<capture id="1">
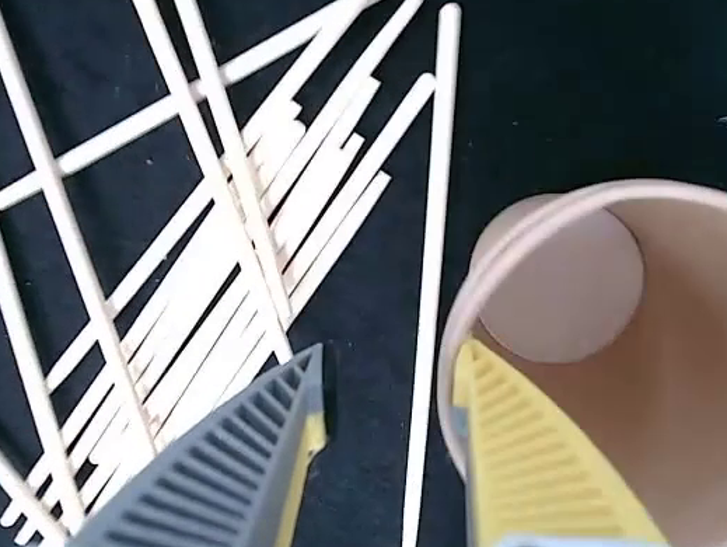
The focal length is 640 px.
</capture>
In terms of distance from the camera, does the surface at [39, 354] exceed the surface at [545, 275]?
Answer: Yes
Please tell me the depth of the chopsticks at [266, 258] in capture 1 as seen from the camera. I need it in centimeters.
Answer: The chopsticks at [266, 258] in capture 1 sits 20.3 centimetres from the camera.
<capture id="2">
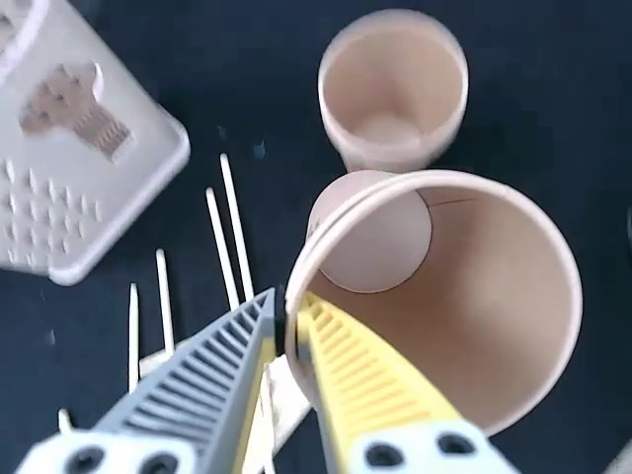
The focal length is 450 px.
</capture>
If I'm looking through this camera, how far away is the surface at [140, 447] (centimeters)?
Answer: The camera is separated from the surface at [140, 447] by 7.1 centimetres.
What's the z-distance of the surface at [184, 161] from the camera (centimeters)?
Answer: As far as I can tell, the surface at [184, 161] is 35.6 centimetres from the camera.
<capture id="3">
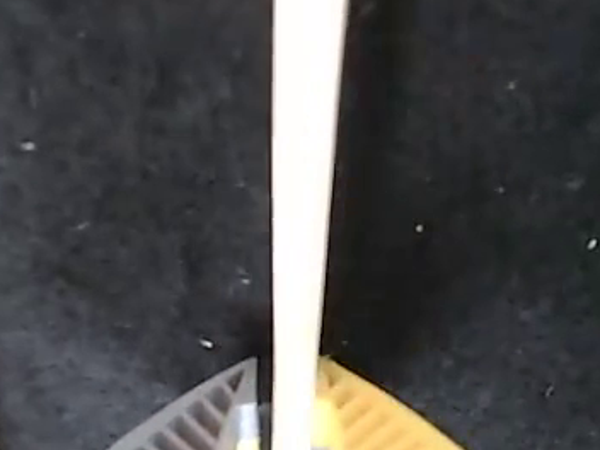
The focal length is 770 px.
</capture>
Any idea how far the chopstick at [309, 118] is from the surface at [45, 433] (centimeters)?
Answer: distance from the chopstick at [309, 118] to the surface at [45, 433] is roughly 6.7 centimetres
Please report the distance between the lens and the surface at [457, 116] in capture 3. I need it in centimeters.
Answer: The surface at [457, 116] in capture 3 sits 10.2 centimetres from the camera.
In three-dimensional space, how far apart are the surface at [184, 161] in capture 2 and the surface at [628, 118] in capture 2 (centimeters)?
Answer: The segment joining the surface at [184, 161] in capture 2 and the surface at [628, 118] in capture 2 has a length of 33.1 centimetres.
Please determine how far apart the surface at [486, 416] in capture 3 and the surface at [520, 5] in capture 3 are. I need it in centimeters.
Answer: Between the surface at [486, 416] in capture 3 and the surface at [520, 5] in capture 3, the distance is 6.1 centimetres.
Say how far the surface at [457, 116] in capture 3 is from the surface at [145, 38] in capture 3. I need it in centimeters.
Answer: Between the surface at [457, 116] in capture 3 and the surface at [145, 38] in capture 3, the distance is 4.1 centimetres.
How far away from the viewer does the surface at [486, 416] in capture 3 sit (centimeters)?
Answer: The surface at [486, 416] in capture 3 lies at roughly 11.8 centimetres from the camera.
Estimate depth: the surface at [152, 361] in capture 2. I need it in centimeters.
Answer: The image puts the surface at [152, 361] in capture 2 at a depth of 31.8 centimetres.
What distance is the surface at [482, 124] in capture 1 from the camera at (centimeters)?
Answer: The z-distance from the camera to the surface at [482, 124] in capture 1 is 19.4 centimetres.
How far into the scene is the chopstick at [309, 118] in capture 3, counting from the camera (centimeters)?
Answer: In camera coordinates, the chopstick at [309, 118] in capture 3 has a depth of 10.1 centimetres.
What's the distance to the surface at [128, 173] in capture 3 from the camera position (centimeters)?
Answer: The surface at [128, 173] in capture 3 is at a depth of 10.7 centimetres.
